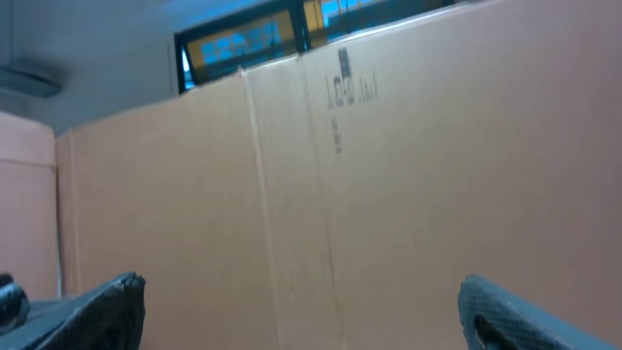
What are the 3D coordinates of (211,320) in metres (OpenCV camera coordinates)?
(-0.232, 0.352, 0.752)

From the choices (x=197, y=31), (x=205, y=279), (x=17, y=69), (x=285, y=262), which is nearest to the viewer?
(x=285, y=262)

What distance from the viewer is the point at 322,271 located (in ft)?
2.198

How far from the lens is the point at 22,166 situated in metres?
0.913

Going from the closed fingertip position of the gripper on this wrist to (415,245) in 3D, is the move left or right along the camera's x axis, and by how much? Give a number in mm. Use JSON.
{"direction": "right", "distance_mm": 209}

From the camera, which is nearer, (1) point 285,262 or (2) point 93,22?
(1) point 285,262

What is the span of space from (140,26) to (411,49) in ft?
6.525

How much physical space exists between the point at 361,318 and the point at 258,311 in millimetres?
234

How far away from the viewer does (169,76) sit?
6.281 ft

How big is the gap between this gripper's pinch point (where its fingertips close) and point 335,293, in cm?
60.6

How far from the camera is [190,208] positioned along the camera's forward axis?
79.0 centimetres

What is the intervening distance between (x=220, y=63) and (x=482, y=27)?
5.219 feet

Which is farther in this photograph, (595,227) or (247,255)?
(247,255)

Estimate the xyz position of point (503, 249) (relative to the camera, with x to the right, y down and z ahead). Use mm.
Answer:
(354, 137, 565)

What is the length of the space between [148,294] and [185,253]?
0.165 meters

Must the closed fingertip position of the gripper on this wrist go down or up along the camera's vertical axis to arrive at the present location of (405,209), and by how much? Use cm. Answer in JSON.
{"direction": "down", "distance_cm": 3.6}

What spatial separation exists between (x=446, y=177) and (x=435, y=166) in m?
0.028

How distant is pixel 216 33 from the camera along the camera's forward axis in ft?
6.199

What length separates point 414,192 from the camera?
61.9 centimetres

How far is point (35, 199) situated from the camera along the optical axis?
3.050 ft

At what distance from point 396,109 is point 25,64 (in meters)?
2.882

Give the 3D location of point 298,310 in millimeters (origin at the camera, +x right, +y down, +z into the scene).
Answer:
(-20, 297, 681)

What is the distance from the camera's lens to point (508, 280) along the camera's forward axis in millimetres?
560

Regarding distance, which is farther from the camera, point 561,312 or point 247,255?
point 247,255

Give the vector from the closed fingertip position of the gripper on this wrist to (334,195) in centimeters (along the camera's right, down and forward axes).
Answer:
(5.6, 1.2, 57.5)

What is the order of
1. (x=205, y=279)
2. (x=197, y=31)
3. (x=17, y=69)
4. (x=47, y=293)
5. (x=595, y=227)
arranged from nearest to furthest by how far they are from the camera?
(x=595, y=227) → (x=205, y=279) → (x=47, y=293) → (x=197, y=31) → (x=17, y=69)

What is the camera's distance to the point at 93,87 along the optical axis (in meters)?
2.094
